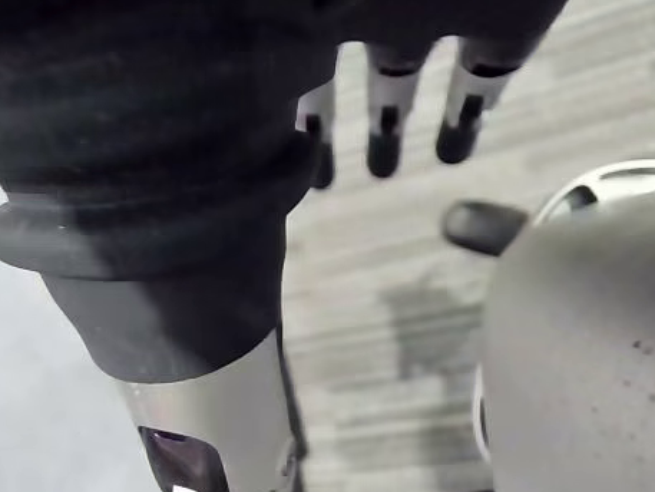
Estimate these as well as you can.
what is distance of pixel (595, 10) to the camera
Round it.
0.55 m
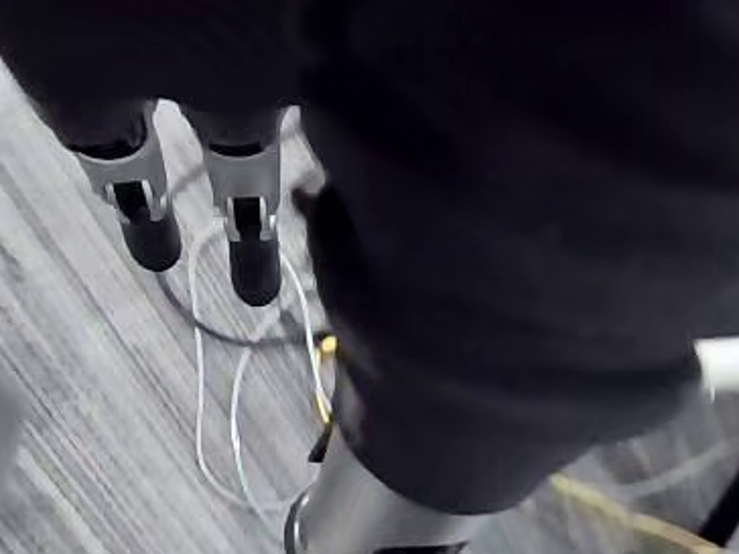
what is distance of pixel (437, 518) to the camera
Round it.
0.12 m
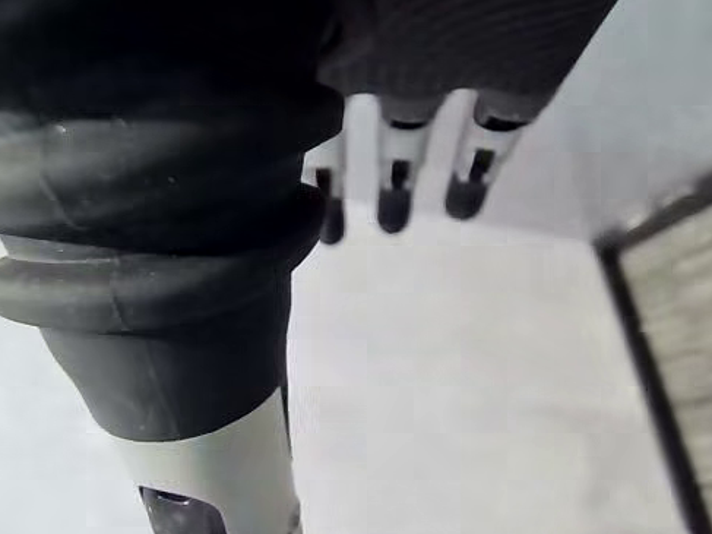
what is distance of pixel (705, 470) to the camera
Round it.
0.63 m
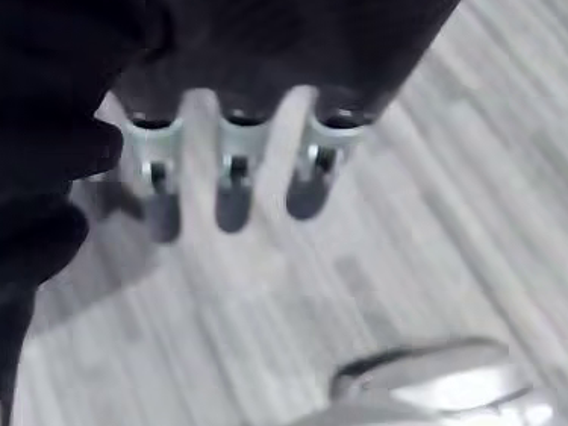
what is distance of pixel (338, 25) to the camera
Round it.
0.07 m
